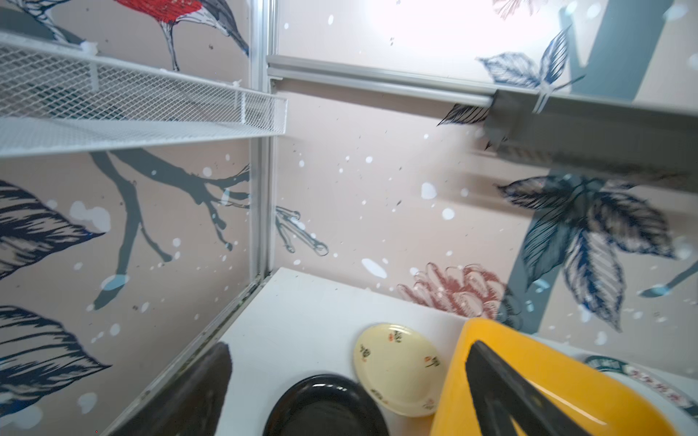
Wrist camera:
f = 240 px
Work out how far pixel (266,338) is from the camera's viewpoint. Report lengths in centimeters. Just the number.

41.6

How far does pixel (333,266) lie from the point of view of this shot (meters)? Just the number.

0.587

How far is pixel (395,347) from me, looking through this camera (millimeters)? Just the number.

430

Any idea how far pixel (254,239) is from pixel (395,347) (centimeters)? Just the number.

36.8

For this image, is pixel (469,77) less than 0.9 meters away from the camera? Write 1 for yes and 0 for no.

1

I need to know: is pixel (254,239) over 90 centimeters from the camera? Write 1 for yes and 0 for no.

0

